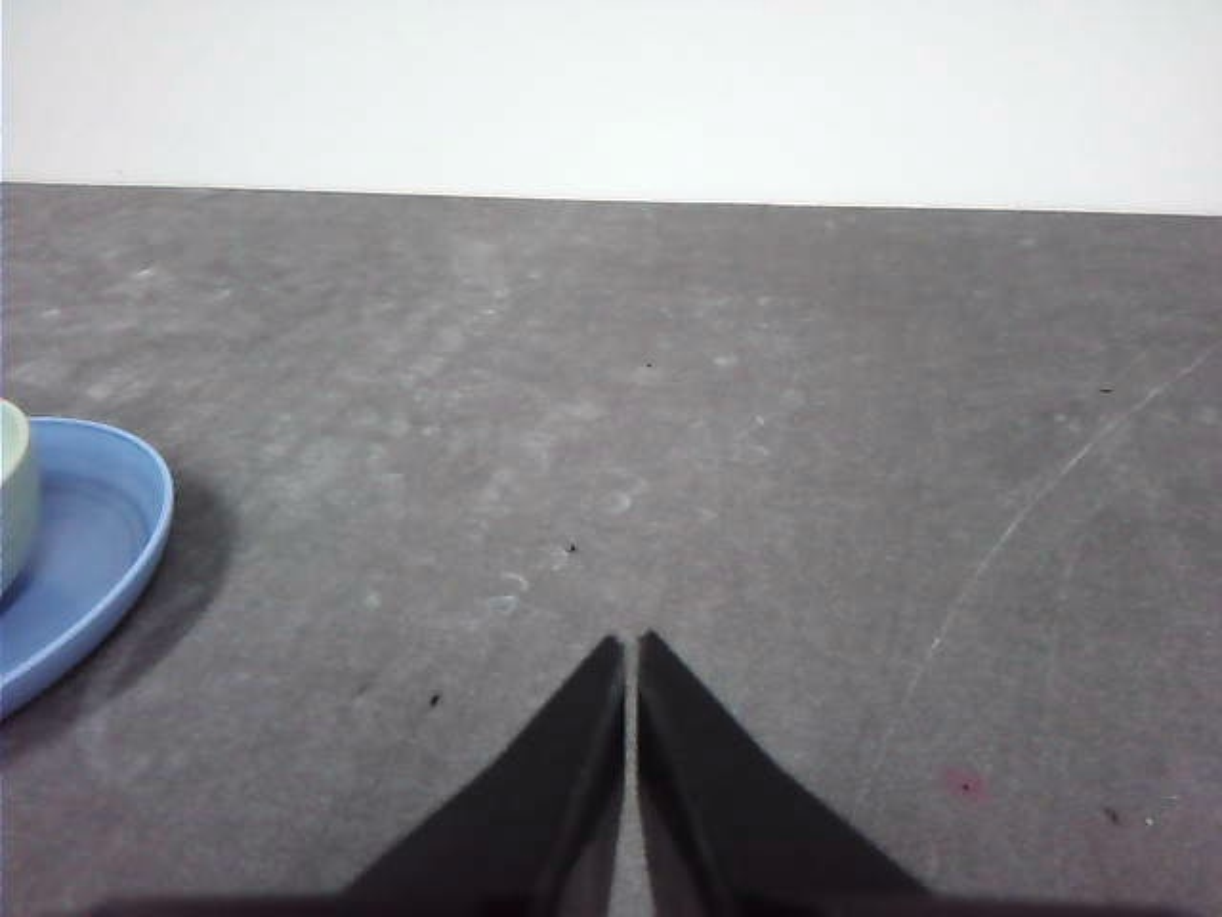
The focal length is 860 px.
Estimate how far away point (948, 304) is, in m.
0.52
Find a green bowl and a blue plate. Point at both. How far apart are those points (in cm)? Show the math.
Green bowl: pixel (20, 488), depth ≈ 28.1 cm
Blue plate: pixel (107, 486), depth ≈ 35.8 cm
Difference in the image plane ≈ 1.8 cm
Depth difference = 35.8 - 28.1 = 7.7 cm
Total distance = √(difference in the image plane² + depth difference²) = √(1.8² + 7.7²) = 7.9 cm
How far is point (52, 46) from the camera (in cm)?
71.9
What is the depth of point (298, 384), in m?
0.45
